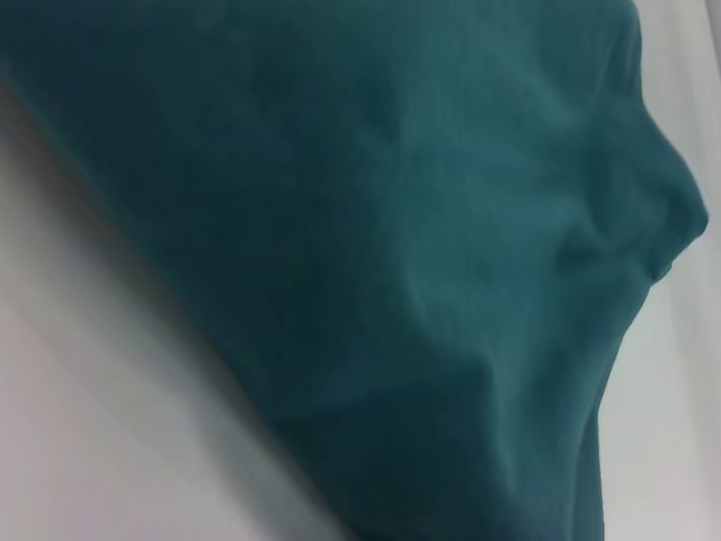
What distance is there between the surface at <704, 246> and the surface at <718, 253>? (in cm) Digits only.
2.9
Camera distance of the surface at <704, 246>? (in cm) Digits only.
53.7
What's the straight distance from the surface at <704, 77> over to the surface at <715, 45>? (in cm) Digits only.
9.6
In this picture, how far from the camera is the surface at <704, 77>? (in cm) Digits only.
63.1
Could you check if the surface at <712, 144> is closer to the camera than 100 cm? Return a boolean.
true
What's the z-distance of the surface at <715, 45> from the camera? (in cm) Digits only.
69.8
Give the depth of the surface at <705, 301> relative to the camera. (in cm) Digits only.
50.3
